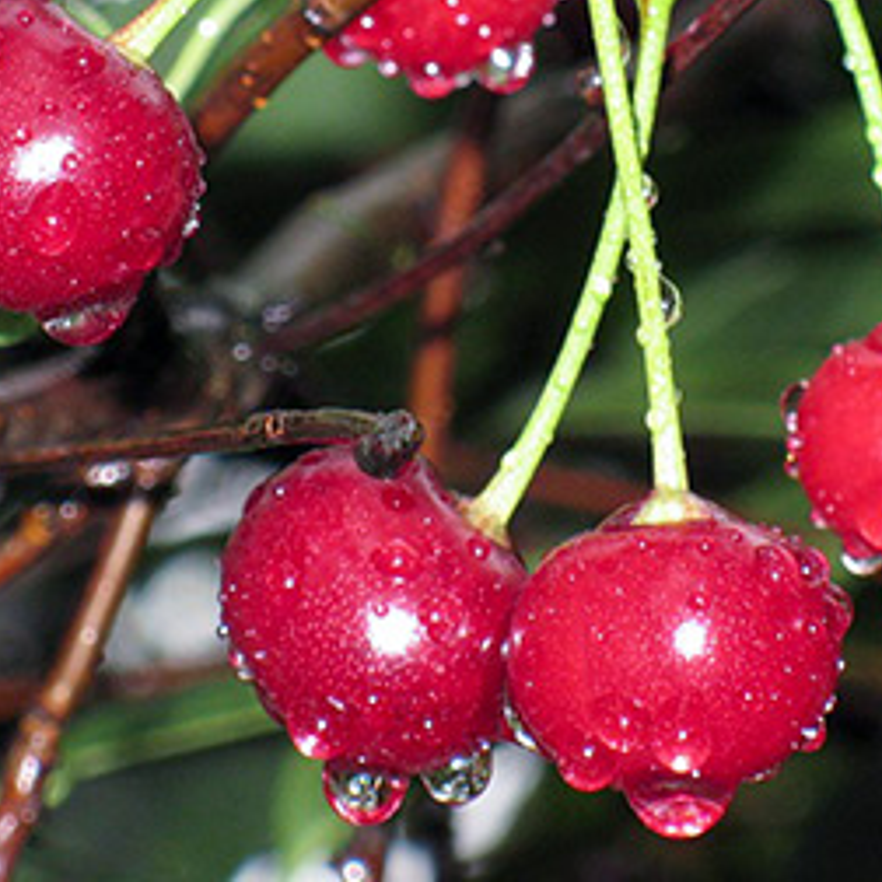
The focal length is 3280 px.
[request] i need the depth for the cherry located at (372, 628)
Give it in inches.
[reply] 7.7in.
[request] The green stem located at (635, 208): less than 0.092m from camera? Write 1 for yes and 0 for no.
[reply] 0
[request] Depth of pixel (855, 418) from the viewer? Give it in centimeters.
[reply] 21.7cm.
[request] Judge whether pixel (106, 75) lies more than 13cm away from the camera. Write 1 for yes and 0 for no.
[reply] 1
